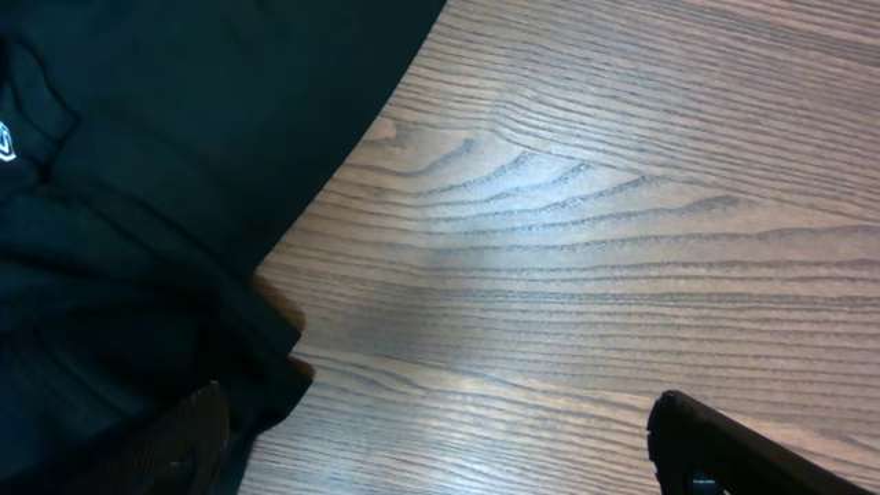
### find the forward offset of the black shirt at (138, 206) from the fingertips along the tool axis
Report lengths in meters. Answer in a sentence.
The forward offset of the black shirt at (138, 206) from the gripper's fingertips along the tool axis is 0.122 meters.

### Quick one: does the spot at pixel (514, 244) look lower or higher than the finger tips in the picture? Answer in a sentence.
In the picture, the spot at pixel (514, 244) appears higher than the finger tips.

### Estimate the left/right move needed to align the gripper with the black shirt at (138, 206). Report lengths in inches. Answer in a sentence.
The left/right displacement of the black shirt at (138, 206) relative to the tool tip is 5.5 inches left.

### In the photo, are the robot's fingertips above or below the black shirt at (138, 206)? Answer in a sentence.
The robot's fingertips appear below the black shirt at (138, 206) in the photo.

